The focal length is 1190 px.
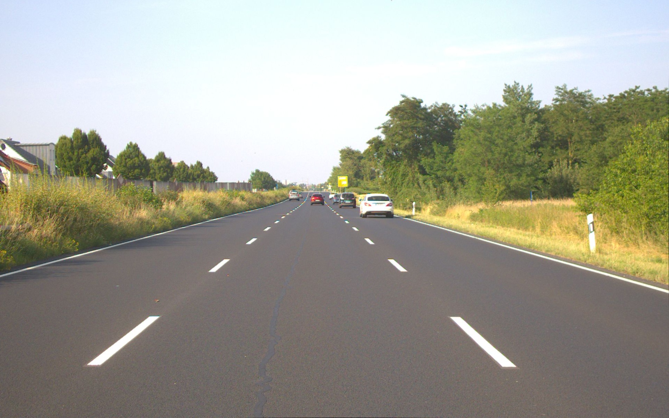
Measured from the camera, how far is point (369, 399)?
8.70m

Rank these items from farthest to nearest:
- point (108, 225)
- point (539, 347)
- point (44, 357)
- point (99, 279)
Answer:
point (108, 225)
point (99, 279)
point (539, 347)
point (44, 357)

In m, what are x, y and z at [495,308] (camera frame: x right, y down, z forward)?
(2.13, 1.34, 15.61)

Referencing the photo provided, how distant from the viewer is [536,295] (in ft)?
57.4

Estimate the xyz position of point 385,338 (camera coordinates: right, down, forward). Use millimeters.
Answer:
(547, 1370, 12338)

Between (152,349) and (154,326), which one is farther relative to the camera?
(154,326)

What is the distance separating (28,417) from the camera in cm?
797

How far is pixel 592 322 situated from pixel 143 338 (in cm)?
531

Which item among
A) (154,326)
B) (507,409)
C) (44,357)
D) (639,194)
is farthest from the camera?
(639,194)

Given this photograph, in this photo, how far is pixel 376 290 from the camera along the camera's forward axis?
18077 millimetres

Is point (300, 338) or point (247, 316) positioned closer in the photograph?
point (300, 338)

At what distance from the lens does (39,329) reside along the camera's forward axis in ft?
42.5

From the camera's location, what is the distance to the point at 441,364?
10516 mm

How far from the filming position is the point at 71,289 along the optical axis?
1817cm

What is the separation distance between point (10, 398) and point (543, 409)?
152 inches

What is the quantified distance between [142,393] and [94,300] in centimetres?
751

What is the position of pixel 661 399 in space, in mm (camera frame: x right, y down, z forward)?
(2440, 1437, 8852)

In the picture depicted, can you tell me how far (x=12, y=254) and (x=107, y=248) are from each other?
306 inches

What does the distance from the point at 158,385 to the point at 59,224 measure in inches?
816

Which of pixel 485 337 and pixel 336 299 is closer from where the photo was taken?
pixel 485 337

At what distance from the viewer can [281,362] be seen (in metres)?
10.6

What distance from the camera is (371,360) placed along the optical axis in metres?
10.8

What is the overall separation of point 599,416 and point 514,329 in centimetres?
503
